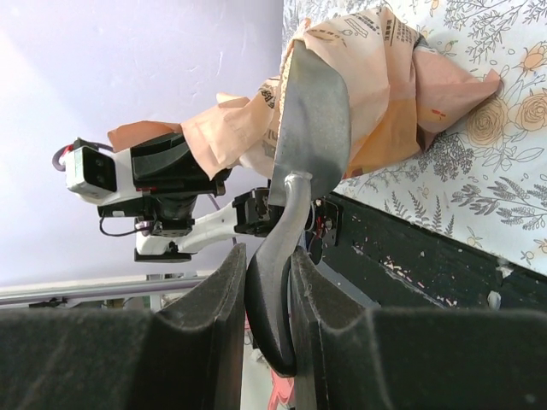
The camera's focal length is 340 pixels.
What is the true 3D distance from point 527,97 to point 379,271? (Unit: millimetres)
258 mm
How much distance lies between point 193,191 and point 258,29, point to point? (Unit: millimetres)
639 mm
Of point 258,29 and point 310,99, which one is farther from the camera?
Point 258,29
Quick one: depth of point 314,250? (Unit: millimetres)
640 mm
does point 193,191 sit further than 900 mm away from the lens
No
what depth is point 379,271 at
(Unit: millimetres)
438 mm
